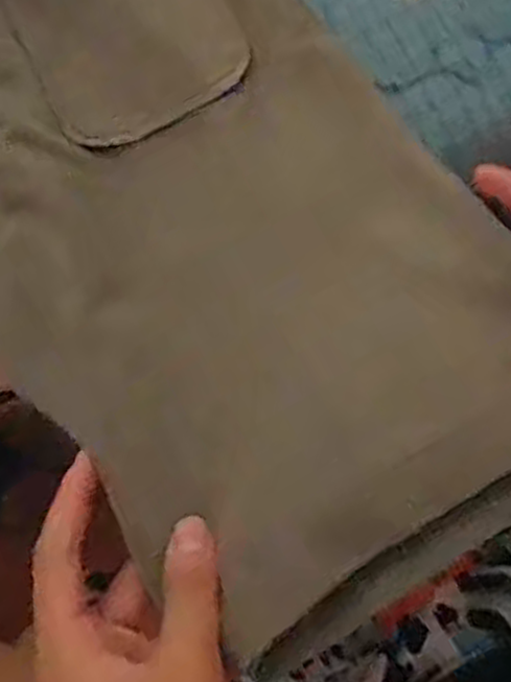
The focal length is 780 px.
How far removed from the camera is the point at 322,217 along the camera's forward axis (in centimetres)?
39.2

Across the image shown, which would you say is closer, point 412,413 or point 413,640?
point 412,413

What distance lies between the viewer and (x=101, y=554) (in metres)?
0.331

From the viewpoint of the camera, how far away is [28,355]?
0.372m

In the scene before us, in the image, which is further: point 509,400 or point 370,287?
point 370,287

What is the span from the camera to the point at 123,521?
339 millimetres

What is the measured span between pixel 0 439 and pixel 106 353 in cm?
11.2

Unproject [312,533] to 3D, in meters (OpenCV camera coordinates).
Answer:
(0.022, 0.074, 0.331)

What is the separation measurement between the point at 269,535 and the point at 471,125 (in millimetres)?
278

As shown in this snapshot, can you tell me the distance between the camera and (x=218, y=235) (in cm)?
40.5

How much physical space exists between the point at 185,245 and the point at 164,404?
0.284 ft

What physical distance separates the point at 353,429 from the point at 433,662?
164mm

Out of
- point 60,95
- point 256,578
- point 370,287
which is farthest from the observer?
point 60,95

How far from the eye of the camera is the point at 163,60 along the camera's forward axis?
44.6 cm

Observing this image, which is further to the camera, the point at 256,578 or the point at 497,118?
the point at 497,118

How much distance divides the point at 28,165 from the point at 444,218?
22.5 centimetres

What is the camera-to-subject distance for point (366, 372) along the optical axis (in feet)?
1.169

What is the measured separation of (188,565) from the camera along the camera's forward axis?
1.064ft

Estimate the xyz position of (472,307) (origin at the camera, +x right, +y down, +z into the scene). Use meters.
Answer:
(0.094, -0.016, 0.347)

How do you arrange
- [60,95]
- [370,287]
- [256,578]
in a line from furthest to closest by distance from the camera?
[60,95] > [370,287] > [256,578]

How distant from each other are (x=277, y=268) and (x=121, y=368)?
0.090 metres

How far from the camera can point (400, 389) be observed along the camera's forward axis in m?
0.347

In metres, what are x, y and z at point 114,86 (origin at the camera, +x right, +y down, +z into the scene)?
(-0.083, -0.150, 0.441)
